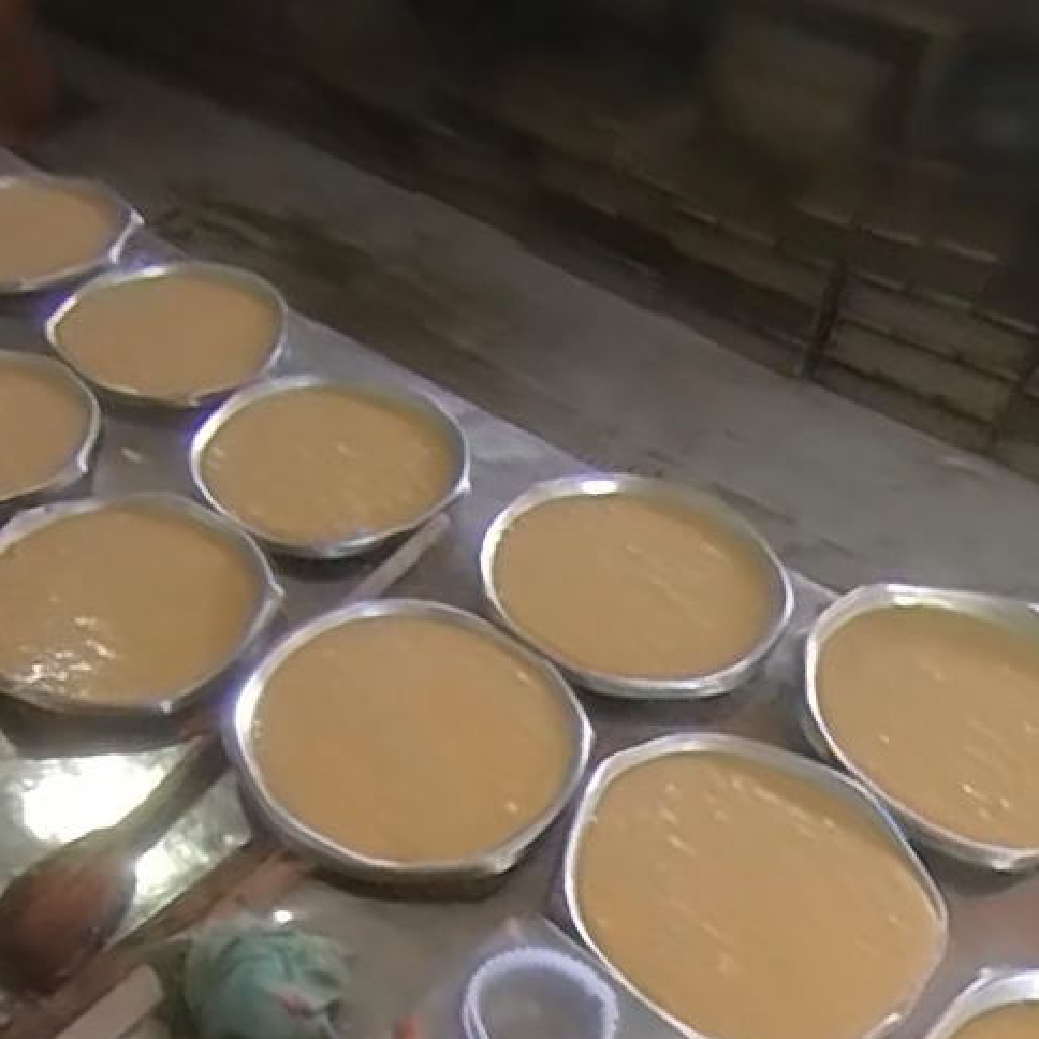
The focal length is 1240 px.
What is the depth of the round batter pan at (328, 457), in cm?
92.0
